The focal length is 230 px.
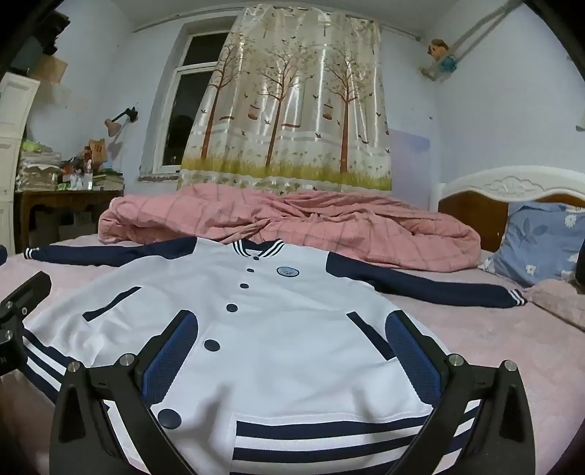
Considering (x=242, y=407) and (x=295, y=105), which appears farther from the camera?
(x=295, y=105)

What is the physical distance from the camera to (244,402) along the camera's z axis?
0.15m

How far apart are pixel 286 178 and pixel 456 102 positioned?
143.5cm

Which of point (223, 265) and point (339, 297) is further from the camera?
point (223, 265)

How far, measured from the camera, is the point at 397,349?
92 mm

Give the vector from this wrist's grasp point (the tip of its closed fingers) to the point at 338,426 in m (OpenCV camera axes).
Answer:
(0.036, 0.110, 0.007)

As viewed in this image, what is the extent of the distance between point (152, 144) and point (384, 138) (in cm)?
173.5

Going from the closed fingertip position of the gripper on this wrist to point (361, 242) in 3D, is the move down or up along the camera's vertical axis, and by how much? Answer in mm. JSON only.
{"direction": "up", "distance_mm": 52}

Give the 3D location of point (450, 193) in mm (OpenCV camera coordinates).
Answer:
(1080, -363, 1224)

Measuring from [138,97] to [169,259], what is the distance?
67.27 inches

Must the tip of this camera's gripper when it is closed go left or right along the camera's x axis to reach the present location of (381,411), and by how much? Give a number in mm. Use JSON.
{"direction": "right", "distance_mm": 79}

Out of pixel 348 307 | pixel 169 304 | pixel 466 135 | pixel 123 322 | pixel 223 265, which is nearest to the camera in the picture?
pixel 123 322

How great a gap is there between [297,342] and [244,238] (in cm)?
56.9

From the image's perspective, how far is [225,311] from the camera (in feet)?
1.07

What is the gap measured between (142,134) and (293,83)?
1.19 meters

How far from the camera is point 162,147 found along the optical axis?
148.0 cm

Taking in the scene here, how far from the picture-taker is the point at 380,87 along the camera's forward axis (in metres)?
1.24

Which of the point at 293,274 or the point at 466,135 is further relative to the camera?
the point at 466,135

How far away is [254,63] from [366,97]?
81.7cm

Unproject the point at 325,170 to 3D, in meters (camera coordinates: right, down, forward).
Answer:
(0.198, -0.455, 1.288)

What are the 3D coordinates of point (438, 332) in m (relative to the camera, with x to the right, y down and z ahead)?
(0.244, 0.143, 0.299)

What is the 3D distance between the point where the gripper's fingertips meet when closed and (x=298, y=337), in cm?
17.1

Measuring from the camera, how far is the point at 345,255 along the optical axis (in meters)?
0.74

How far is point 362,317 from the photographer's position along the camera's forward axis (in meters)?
0.34

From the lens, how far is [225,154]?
121.3 cm

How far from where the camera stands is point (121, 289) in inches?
12.76

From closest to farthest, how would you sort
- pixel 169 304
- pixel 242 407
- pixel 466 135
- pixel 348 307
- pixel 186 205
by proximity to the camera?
pixel 242 407
pixel 169 304
pixel 348 307
pixel 186 205
pixel 466 135
